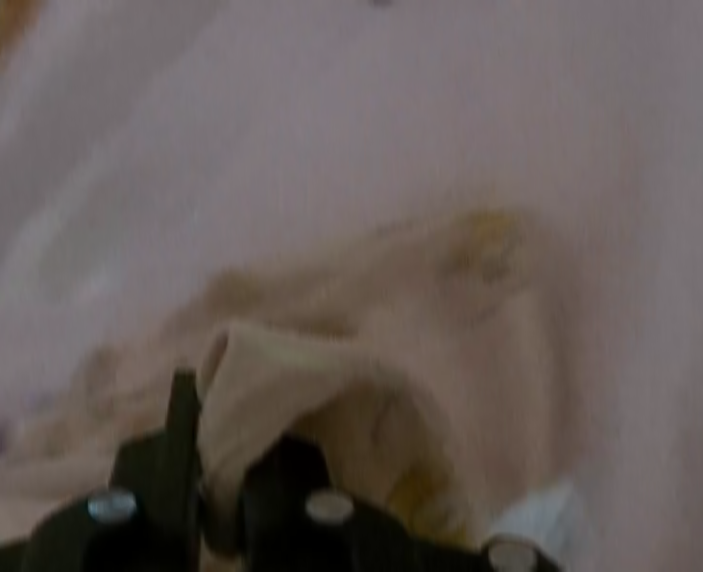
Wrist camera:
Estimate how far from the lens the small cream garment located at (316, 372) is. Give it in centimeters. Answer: 10.9
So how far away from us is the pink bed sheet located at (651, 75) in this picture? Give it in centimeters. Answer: 14.4
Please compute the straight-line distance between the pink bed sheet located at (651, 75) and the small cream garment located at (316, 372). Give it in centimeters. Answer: 12.2
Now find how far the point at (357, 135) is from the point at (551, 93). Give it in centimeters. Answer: 8.0
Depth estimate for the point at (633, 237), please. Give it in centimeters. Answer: 13.7
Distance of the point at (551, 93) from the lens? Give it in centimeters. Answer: 16.6
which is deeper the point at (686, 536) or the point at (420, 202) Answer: point at (420, 202)
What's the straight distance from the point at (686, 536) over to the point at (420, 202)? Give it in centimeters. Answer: 12.6
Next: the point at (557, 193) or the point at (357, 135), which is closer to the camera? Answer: point at (557, 193)
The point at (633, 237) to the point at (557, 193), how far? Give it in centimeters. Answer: 2.7
